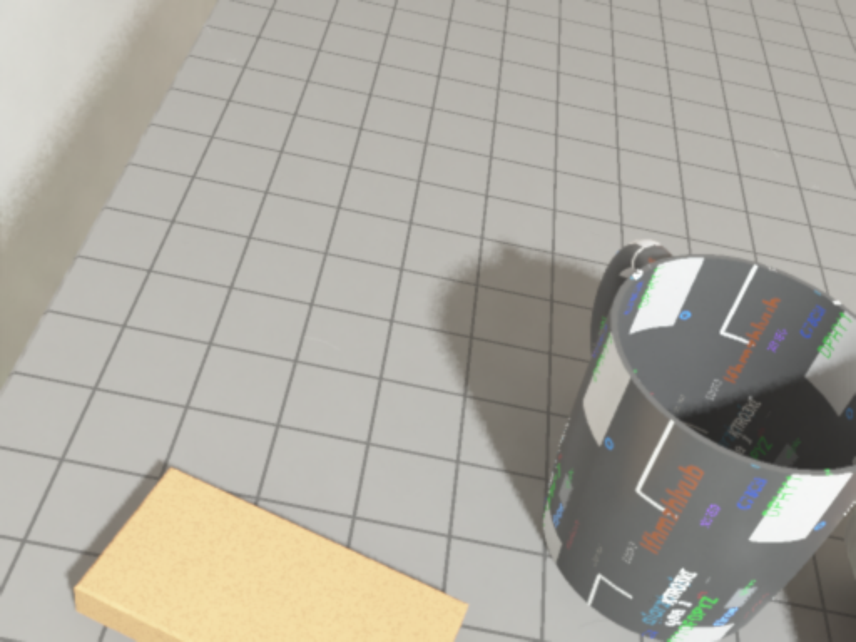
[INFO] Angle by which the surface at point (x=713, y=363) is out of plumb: 2 deg
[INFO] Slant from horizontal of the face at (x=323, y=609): 0 deg
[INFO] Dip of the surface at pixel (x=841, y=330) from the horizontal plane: 90 deg
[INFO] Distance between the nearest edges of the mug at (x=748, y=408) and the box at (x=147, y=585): 34 mm
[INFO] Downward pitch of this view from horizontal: 42 deg
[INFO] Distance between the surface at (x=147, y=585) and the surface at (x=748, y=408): 177 mm
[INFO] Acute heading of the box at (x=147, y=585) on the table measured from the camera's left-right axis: 22 deg
